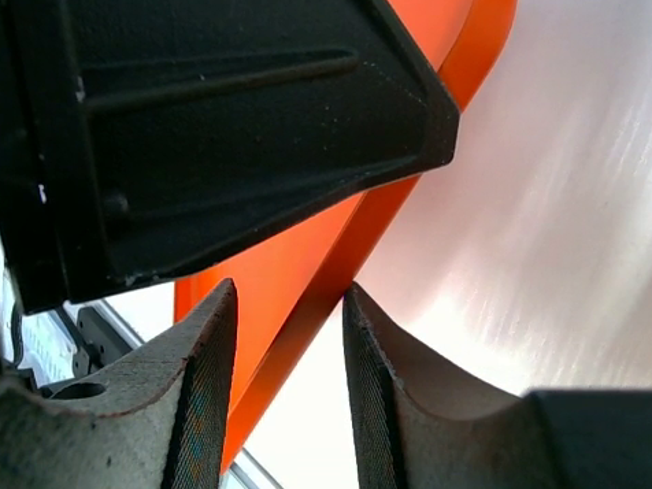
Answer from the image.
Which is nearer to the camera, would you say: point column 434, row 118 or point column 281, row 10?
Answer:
Point column 281, row 10.
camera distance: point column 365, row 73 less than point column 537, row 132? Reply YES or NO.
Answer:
YES.
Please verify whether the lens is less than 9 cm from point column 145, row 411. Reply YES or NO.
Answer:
YES.
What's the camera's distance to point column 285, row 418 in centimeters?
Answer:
About 28.8 cm.
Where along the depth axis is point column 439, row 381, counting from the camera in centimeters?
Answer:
About 8.4 cm.
